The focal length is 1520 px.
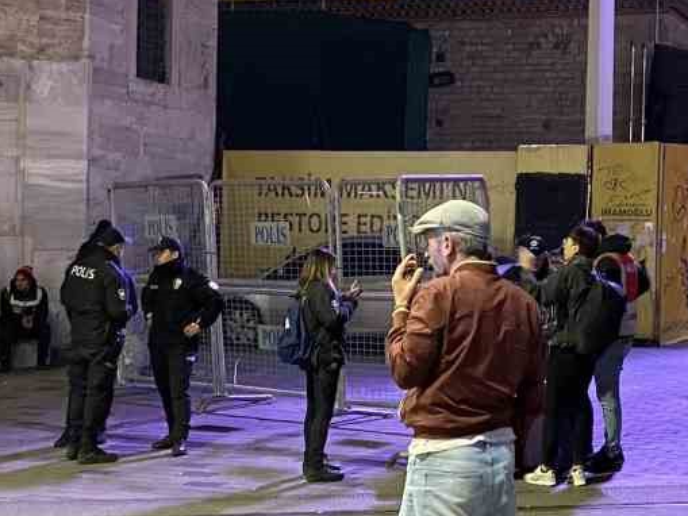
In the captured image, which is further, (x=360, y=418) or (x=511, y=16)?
(x=511, y=16)

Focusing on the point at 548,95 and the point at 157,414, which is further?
the point at 548,95

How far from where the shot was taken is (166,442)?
1278 centimetres

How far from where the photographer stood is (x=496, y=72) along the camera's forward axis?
3533 centimetres

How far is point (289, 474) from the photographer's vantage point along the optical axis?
1150 centimetres

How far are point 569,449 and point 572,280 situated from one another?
3.94 ft

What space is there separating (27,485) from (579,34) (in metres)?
25.0

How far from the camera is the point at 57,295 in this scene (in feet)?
69.4

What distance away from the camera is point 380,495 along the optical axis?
34.8ft

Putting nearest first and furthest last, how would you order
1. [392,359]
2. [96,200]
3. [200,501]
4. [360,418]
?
[392,359] < [200,501] < [360,418] < [96,200]

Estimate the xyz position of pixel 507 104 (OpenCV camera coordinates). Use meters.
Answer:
(3.82, -3.57, 35.29)

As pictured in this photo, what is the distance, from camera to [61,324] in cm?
2102

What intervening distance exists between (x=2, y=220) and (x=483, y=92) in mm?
17068

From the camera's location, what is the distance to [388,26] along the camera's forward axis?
33906mm

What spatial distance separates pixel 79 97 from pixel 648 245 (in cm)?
792

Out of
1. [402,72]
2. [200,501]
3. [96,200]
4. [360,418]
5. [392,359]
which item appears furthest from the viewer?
[402,72]

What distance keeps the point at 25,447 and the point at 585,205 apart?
9.37 meters

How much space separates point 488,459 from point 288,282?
1166 centimetres

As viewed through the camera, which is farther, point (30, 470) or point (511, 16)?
point (511, 16)

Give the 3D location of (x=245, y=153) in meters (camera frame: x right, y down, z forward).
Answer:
(-1.66, -1.79, 26.46)

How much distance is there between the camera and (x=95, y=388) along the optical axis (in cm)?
1224

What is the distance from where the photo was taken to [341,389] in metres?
15.2

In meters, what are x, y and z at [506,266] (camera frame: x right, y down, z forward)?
(1.01, 0.06, 9.42)
